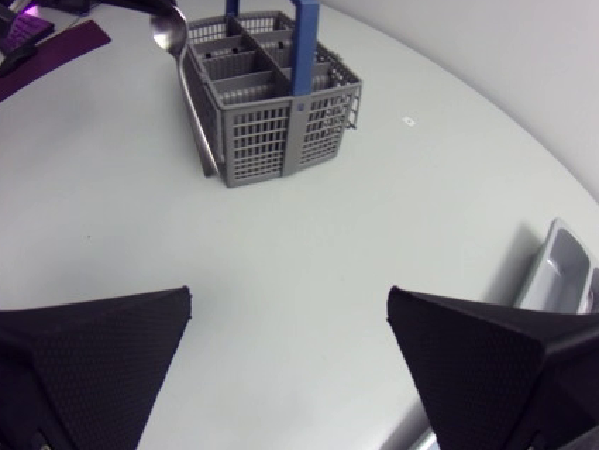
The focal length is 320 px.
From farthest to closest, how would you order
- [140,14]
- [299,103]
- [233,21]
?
[140,14] → [233,21] → [299,103]

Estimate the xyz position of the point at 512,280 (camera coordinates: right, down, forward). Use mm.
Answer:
(266, 71, 333)

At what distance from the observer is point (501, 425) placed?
0.045m

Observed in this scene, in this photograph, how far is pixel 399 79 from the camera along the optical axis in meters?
0.538

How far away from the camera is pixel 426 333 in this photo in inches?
3.11

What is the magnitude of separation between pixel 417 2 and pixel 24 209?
826mm

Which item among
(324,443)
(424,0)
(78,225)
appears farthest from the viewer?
(424,0)

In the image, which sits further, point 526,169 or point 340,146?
point 526,169

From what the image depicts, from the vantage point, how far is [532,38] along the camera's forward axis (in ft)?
1.365

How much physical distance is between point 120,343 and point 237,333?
0.732 feet

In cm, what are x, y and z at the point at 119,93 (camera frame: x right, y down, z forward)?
(-29.6, -21.3, 43.4)

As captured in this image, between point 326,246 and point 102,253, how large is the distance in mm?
239

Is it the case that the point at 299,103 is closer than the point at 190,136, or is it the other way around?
the point at 299,103

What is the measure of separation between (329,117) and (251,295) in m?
0.198

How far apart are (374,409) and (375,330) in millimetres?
76

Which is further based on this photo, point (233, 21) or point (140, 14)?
point (140, 14)

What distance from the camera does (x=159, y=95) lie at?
1.437 feet

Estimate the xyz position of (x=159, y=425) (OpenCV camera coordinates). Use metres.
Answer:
(-0.118, 0.173, 0.216)

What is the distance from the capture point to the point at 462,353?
0.063 meters

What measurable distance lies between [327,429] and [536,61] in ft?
2.266

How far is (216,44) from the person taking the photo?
343 millimetres

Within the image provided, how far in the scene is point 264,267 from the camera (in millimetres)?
310

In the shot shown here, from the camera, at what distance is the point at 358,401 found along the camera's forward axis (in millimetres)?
251
